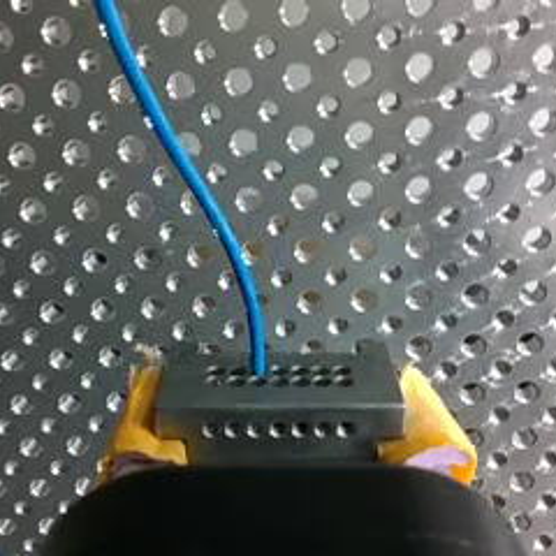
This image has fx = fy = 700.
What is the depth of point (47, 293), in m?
0.268
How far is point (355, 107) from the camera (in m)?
0.235
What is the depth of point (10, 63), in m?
0.239
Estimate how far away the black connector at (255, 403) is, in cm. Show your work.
Physical span ≈ 4.1 cm
Edges: (156, 405), (401, 401)
Span in pixels = √((401 - 156)² + (405 - 401)²) = 245 px
Distance from the camera = focal length · physical span / span in pixels = 700 · 4.1 / 245 = 11.7 cm
